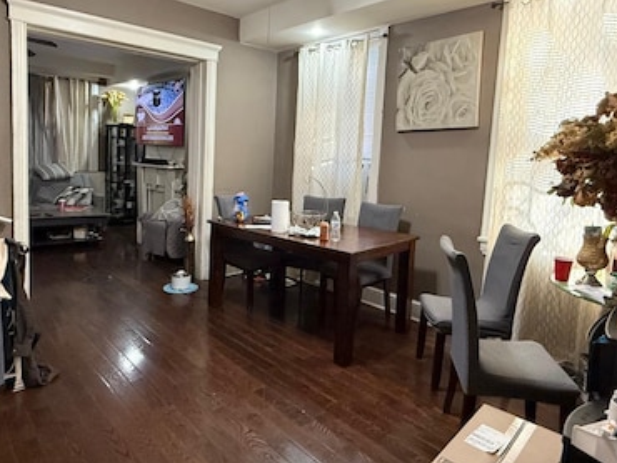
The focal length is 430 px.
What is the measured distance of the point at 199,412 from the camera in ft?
7.06

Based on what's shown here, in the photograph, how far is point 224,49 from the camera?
3969 millimetres

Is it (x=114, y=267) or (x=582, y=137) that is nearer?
(x=582, y=137)

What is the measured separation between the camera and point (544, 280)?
2846 millimetres

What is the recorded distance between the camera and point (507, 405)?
244cm

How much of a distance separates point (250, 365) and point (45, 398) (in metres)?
1.09

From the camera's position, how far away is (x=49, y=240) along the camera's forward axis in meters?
5.27

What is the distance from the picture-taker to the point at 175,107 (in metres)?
5.23

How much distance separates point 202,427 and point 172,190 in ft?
12.7

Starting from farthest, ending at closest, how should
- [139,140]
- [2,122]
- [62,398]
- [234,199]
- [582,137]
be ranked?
[139,140] → [234,199] → [2,122] → [62,398] → [582,137]

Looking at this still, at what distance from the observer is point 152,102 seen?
5572 mm

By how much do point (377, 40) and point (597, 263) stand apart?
242cm

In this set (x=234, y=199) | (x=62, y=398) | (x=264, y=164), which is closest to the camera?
(x=62, y=398)

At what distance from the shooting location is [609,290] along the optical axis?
1916 mm

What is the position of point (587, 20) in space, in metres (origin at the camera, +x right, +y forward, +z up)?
(1.60, 2.50, 1.23)

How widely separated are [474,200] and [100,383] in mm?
2688

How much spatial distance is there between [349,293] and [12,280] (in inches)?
70.7

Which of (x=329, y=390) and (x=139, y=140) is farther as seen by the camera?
(x=139, y=140)

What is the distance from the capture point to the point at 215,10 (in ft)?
12.5

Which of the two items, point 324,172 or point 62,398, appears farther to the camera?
point 324,172

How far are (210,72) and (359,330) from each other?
8.68 feet

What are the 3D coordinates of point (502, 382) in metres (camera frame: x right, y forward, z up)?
(0.75, 1.80, -0.58)

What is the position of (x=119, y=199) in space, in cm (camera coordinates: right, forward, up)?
(-312, 678, 55)
